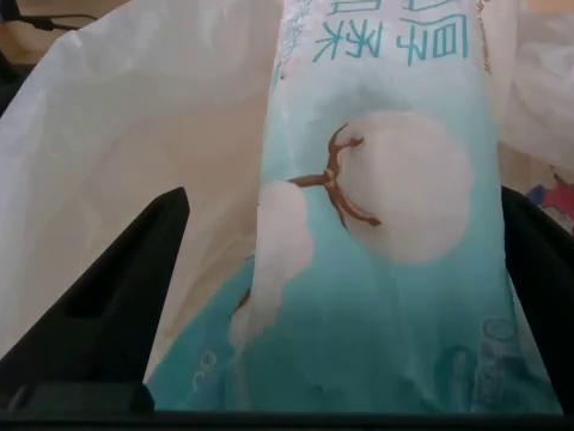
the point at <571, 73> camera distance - 20.0 cm
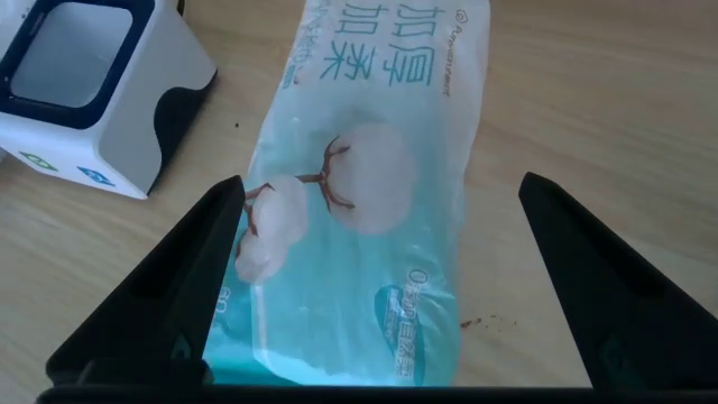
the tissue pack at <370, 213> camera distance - 15.4 cm
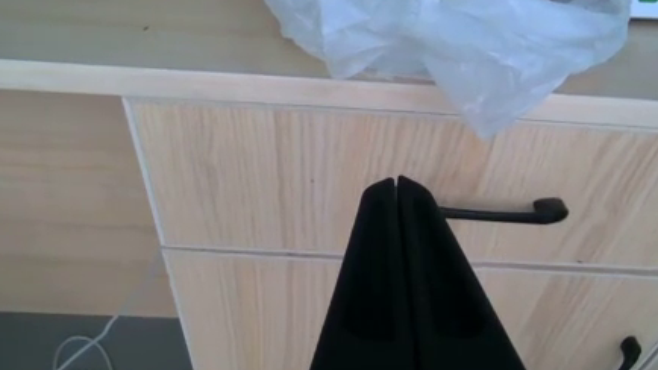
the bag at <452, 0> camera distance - 20.1 cm
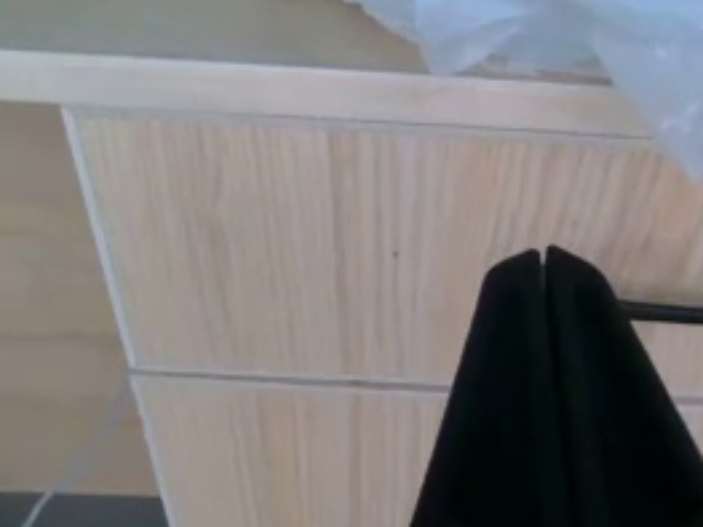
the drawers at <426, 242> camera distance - 31.3 cm
